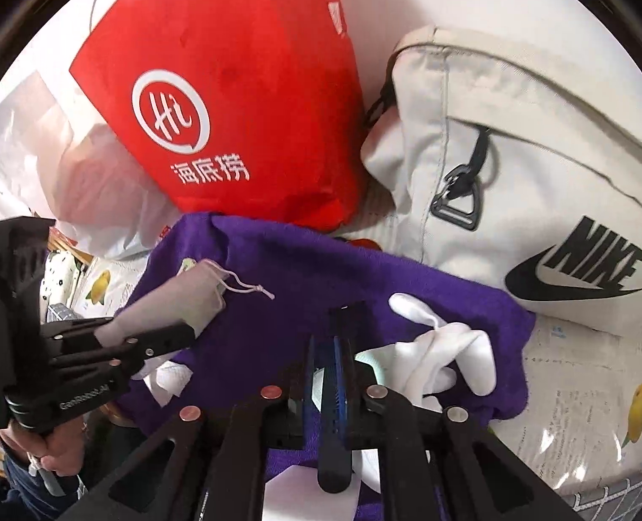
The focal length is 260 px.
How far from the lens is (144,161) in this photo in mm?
221

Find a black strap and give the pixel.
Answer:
(337, 452)

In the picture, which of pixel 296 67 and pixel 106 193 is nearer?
pixel 296 67

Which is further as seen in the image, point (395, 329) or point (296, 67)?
point (395, 329)

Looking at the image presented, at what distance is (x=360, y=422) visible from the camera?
0.218ft

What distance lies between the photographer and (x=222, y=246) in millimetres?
257

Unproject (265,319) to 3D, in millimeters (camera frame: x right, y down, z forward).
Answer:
(-47, 50, 213)

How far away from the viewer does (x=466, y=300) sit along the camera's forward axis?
0.502 feet

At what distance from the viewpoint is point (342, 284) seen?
0.208 metres

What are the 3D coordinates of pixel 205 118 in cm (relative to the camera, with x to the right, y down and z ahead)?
(-8.2, -10.3, 15.3)

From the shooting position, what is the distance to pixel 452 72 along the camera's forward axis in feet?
0.351

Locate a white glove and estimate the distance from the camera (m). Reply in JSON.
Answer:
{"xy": [445, 351], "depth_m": 0.117}

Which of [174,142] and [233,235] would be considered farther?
[233,235]

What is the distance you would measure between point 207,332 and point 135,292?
0.103m

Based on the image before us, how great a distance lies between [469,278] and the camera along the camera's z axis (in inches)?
6.27

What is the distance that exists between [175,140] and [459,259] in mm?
239

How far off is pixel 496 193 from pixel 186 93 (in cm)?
20.8

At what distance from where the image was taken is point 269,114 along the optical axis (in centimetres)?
14.4

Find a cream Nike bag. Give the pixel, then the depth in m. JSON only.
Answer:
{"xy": [529, 156], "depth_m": 0.100}

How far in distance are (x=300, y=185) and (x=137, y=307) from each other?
0.494 feet
